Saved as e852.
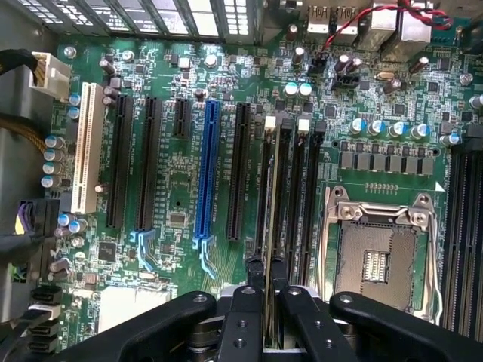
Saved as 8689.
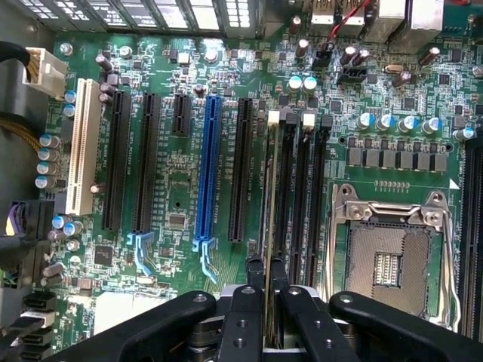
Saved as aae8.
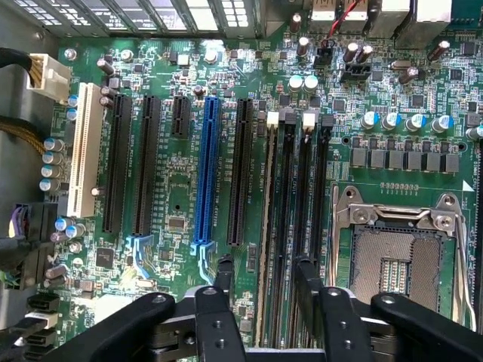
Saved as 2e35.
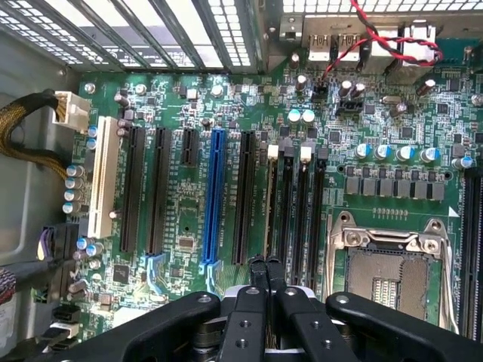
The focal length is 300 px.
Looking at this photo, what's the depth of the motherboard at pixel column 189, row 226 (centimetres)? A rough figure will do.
21

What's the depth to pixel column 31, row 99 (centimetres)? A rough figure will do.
17

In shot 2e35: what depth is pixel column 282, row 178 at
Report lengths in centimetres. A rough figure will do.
20

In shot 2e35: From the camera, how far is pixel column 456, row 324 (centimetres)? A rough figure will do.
18

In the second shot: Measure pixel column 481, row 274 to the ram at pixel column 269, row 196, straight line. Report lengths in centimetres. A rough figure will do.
14

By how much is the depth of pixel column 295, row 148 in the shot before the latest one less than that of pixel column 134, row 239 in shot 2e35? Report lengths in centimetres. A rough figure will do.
3

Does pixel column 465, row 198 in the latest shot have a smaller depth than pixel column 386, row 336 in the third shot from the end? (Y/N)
N.

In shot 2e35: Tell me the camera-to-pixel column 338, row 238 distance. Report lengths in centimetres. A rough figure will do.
19

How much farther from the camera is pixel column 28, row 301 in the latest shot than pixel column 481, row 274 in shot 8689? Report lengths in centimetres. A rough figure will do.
3

